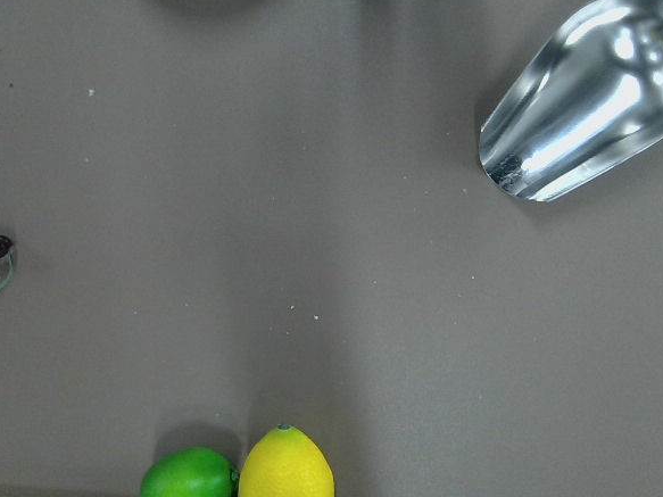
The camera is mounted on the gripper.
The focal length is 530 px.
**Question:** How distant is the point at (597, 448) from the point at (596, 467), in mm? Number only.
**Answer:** 14

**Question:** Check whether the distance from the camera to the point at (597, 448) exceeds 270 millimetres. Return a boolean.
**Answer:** true

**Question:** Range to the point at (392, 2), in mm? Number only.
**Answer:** 379

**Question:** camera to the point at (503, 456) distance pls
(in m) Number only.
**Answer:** 0.383

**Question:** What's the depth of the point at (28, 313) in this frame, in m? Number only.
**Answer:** 0.417

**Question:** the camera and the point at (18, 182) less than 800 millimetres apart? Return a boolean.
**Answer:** true

